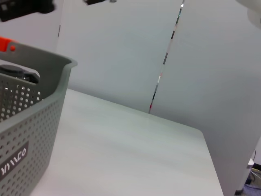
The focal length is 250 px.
the bare table near [130, 151] ↔ the spot at pixel [17, 150] distance - 35.3 centimetres.
depth to the spot at pixel [126, 80] - 92.5 centimetres.
deeper object, the bare table near [130, 151] vs the spot at pixel [146, 47] - The spot at pixel [146, 47].
the spot at pixel [17, 150] distance to camera - 27.5 centimetres.
the spot at pixel [30, 150] to the spot at pixel [97, 19] dist - 66.2 centimetres.
real distance the spot at pixel [52, 66] to the spot at pixel [126, 80] - 51.2 centimetres.
the spot at pixel [35, 129] depth - 30.7 centimetres.
less depth (the spot at pixel [30, 150] vs the spot at pixel [97, 19]) - The spot at pixel [30, 150].
